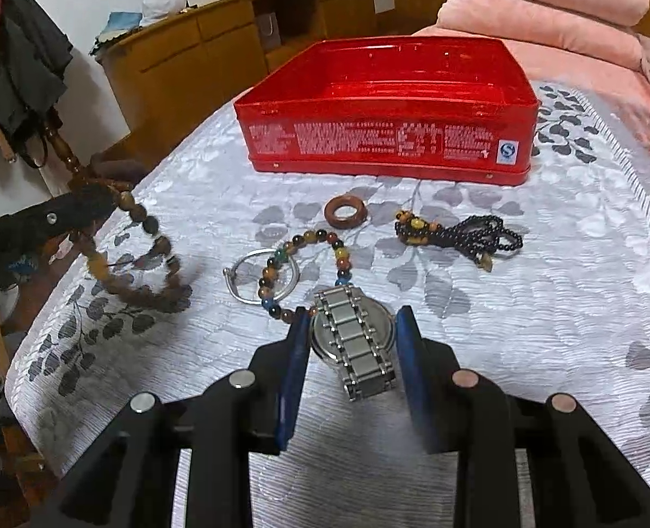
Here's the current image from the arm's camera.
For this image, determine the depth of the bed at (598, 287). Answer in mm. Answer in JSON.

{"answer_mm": 151}

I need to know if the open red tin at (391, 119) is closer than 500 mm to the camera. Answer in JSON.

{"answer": true}

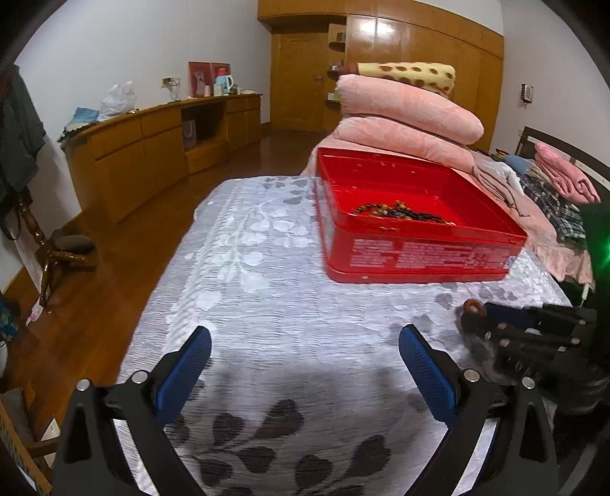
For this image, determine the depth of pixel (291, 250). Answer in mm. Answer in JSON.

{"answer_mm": 240}

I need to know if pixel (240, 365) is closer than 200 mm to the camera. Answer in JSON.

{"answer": true}

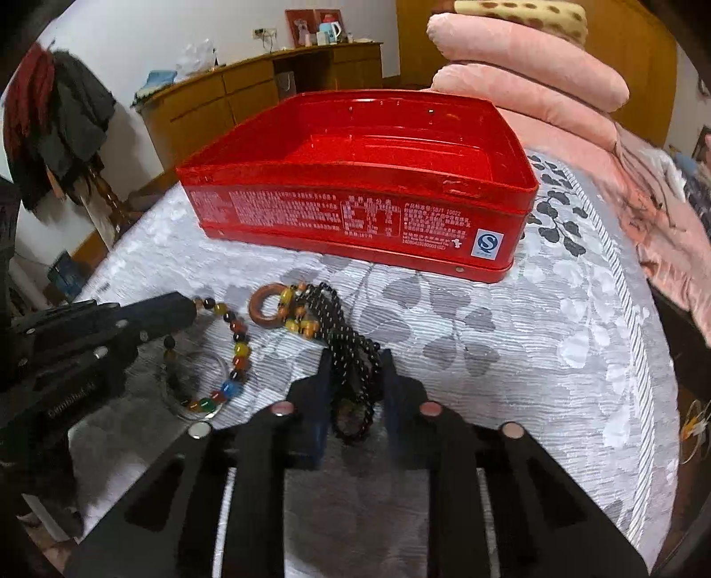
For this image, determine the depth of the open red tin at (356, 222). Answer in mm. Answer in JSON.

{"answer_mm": 153}

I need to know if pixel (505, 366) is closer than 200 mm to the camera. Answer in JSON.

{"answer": true}

